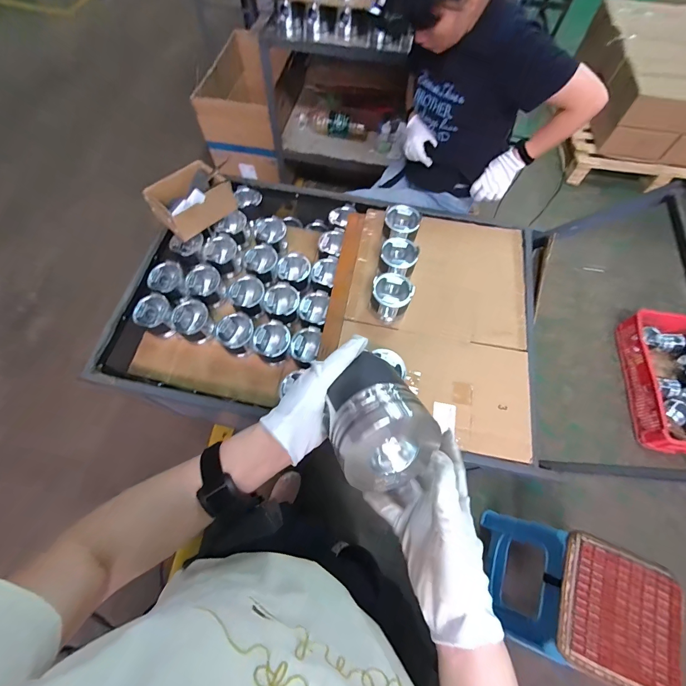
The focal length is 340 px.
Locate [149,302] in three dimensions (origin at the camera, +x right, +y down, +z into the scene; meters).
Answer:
(-0.537, -0.113, 0.954)

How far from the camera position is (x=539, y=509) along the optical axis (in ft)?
4.720

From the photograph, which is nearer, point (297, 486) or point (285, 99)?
point (297, 486)

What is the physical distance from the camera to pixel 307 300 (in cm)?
94.5

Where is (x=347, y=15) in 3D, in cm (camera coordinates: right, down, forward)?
(1.6, -111.1, 116.6)

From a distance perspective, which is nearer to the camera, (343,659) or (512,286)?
(343,659)

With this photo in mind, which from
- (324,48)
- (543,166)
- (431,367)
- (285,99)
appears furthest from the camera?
(285,99)

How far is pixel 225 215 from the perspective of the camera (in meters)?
1.049

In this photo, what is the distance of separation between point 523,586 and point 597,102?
4.950 ft

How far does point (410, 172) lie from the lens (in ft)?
3.824

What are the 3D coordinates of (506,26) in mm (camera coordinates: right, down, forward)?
(372, -720, 783)

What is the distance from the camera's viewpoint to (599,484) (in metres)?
1.381

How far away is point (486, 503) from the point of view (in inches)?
54.27

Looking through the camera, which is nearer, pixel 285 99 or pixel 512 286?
pixel 512 286

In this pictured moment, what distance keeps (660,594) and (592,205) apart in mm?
2151

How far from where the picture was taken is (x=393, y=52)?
3.994 ft

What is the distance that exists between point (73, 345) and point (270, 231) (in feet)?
4.473

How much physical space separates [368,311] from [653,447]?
154.0cm

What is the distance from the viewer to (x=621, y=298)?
5.888ft

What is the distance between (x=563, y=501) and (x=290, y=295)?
139.1 cm

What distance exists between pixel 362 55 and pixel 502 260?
0.954 m

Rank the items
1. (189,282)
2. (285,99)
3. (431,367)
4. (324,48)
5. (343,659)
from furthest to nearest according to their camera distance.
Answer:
(285,99) → (324,48) → (189,282) → (431,367) → (343,659)

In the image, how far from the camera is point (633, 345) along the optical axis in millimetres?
1616
